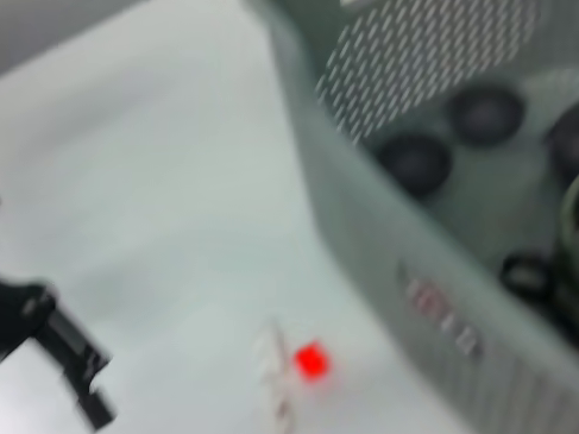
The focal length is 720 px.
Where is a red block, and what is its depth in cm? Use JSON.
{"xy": [313, 362], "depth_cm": 42.5}
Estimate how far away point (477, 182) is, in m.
0.474
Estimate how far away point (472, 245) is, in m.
0.451
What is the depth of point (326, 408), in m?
0.411
